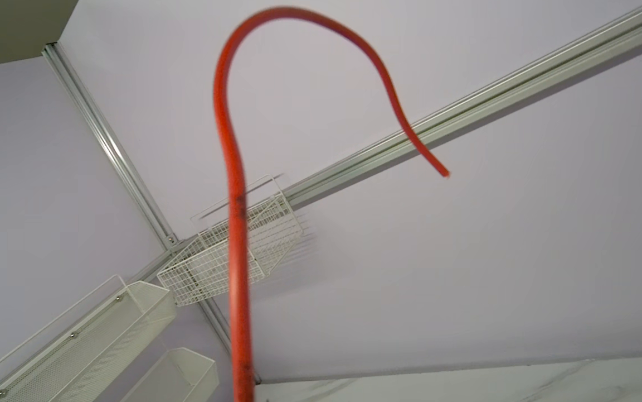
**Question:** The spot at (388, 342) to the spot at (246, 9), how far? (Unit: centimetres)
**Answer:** 63.0 centimetres

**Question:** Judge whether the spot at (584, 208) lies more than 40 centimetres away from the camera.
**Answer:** Yes

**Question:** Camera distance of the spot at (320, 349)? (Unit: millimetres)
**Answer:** 858 millimetres

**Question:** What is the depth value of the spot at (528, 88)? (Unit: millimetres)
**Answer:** 508 millimetres

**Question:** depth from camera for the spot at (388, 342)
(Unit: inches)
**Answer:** 30.5 inches

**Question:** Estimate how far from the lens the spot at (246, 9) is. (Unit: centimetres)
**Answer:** 61.3 centimetres

